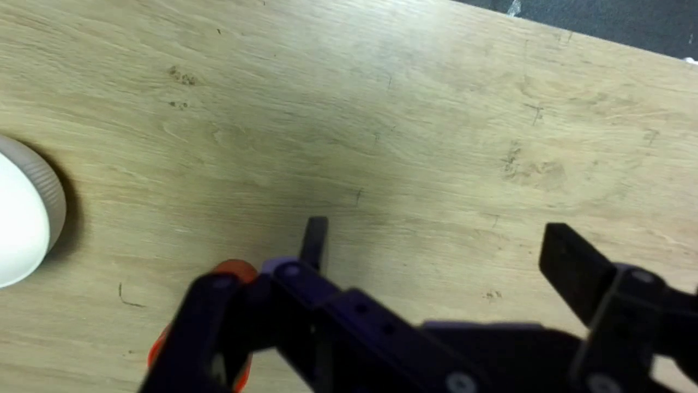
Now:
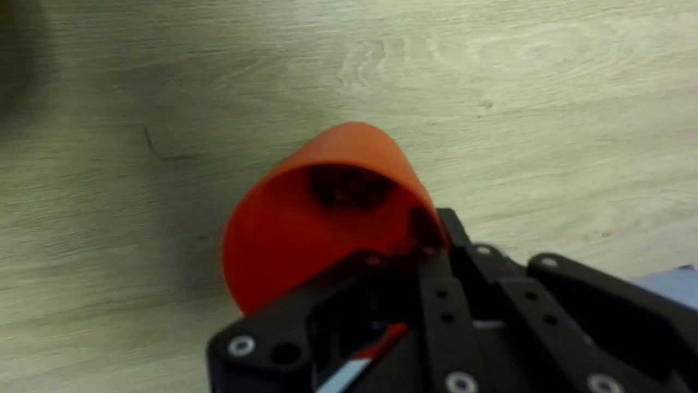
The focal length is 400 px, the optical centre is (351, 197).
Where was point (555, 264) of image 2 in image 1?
on the gripper
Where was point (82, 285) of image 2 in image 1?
[50, 355]
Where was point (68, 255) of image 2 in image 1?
[51, 335]
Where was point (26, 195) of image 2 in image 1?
[43, 298]
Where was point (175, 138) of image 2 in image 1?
[135, 294]
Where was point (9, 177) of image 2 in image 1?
[39, 287]
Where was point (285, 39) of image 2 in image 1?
[212, 264]
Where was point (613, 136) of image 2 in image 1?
hidden
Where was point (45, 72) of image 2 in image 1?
[80, 246]
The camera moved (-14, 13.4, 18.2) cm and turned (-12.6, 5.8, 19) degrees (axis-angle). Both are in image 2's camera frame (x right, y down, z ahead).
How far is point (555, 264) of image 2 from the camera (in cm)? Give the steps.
Same point in image 1: it moves with the camera, so can't triangulate
Depth by eye: about 11.8 cm
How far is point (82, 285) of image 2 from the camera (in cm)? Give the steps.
Same point in image 1: (50, 355)
Lens distortion: small
Corrected for the turn = (50, 355) rotated by (12.6, -5.8, -19) degrees = (68, 362)
Shift in y = 362 - 285 = 77 px
Pixels from centre = 362 - 197 = 165 px
Depth = (focal length * move down - pixels from centre * move ahead) / shift = (400 * 13.4 - 165 * 18.2) / 77 = (5360 - 3003) / 77 = 2357 / 77 = 30.6 cm
